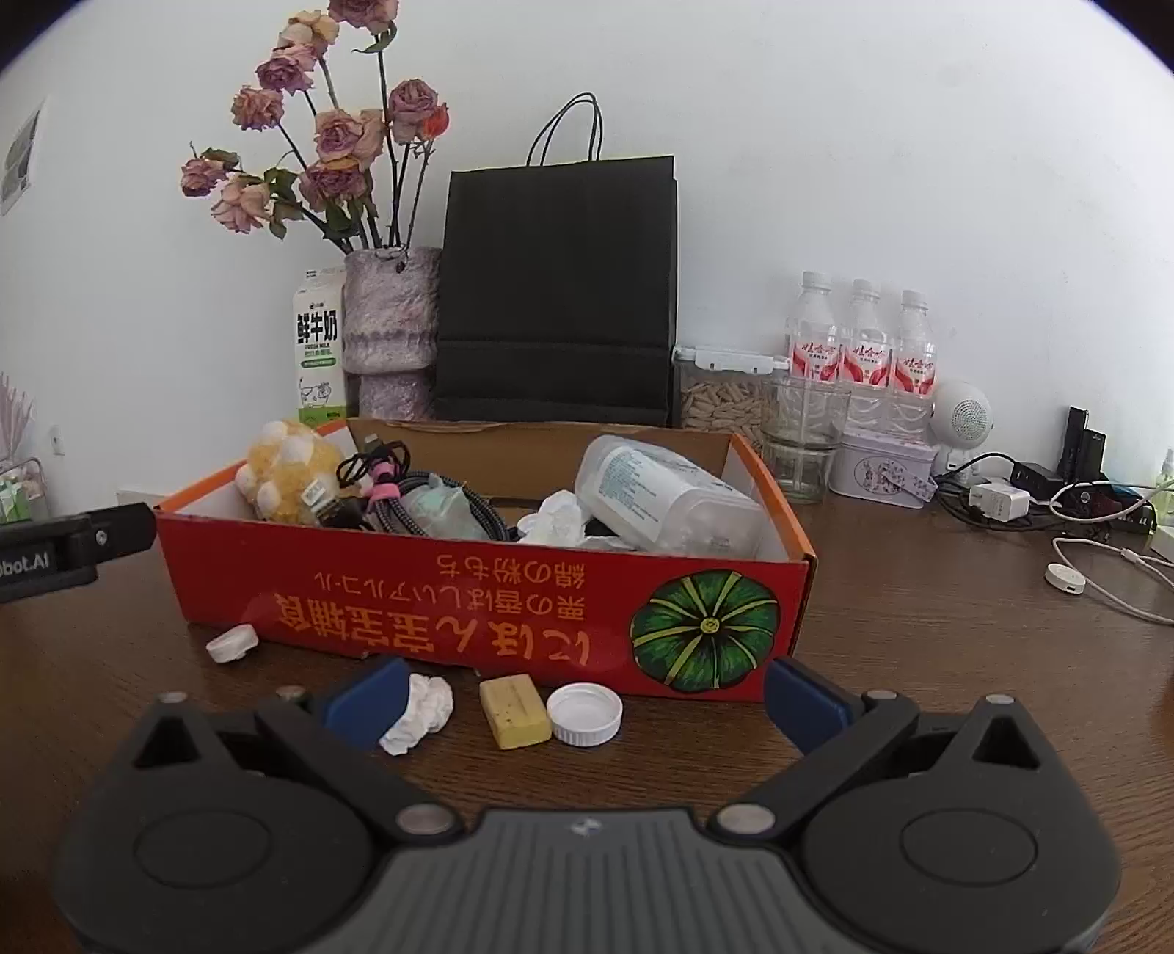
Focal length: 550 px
What's the actual width across the white bottle cap at (585, 713)? Tell me briefly. 0.029 m wide.
What's the 3D distance the white tissue at (430, 697) to the yellow block at (511, 704)? Tell me briefly. Somewhere around 0.032 m.
What's the distance between the white bottle cap at (585, 713) and the red box at (642, 624)? Tell me briefly. Looks like 0.042 m.
